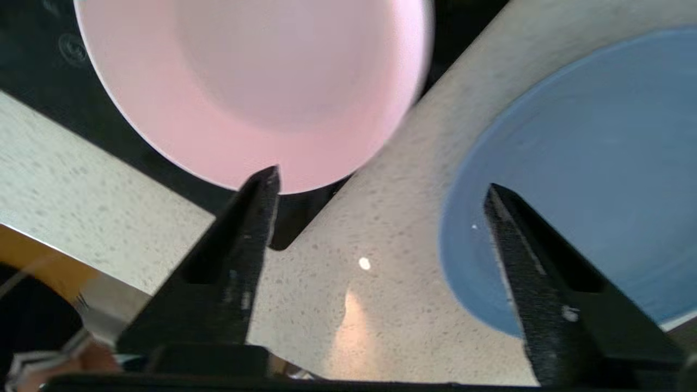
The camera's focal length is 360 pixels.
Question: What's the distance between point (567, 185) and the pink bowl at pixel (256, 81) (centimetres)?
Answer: Around 19.0 cm.

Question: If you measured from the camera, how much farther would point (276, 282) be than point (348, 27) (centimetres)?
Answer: Around 8.5 cm.

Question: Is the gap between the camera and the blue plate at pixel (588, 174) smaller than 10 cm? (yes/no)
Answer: No.

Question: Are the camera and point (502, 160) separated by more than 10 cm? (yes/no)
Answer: Yes.

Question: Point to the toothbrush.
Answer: Not in view.

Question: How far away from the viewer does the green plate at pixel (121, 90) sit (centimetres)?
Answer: Not found.

